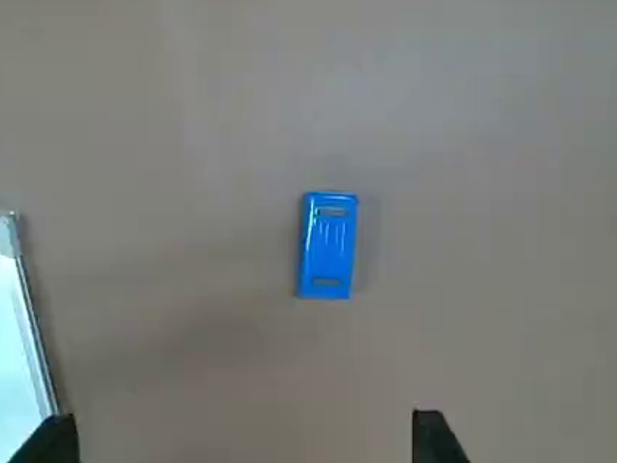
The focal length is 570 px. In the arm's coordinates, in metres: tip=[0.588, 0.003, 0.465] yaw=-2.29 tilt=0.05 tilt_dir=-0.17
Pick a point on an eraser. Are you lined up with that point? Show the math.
Eraser: pixel (326, 244)
Where the gripper would land: (285, 236)
Error right in the picture: about 0.042 m
Error up in the picture: about -0.004 m
Picture right, in the arm's axes = (cos(yaw), sin(yaw)) = (cos(-2.29), sin(-2.29)) = (-0.659, -0.752)
Picture up, in the arm's axes = (-sin(yaw), cos(yaw)) = (0.752, -0.659)
Move = error right * picture right + error up * picture up = 0.042 * (-0.659, -0.752) + (-0.004) * (0.752, -0.659) = (-0.031, -0.029) m
Target = tip + move = (0.588, 0.003) + (-0.031, -0.029) = (0.557, -0.026) m
Length of the move = sqrt((-0.031)^2 + (-0.029)^2) = 0.042 m
Lined up (within 0.02 m)? 0.042 >= 0.02, so no
